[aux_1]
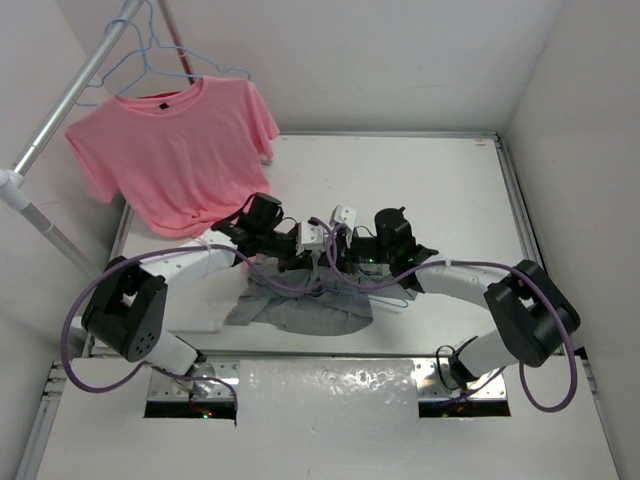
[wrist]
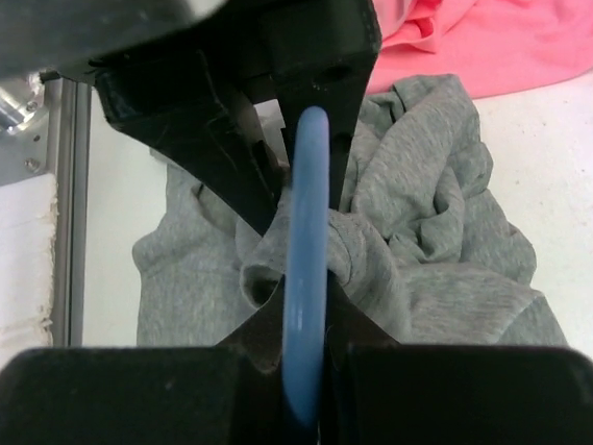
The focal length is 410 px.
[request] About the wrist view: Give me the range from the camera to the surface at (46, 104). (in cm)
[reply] 38 cm
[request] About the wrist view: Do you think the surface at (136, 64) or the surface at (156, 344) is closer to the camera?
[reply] The surface at (136, 64)
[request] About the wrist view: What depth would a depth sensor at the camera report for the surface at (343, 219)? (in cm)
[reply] 14 cm
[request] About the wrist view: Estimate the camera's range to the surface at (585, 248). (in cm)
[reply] 26 cm
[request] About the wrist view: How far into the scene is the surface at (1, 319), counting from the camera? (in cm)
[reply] 30 cm
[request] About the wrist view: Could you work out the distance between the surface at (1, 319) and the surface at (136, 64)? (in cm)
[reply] 31 cm
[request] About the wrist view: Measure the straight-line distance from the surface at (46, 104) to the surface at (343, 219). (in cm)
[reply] 36 cm
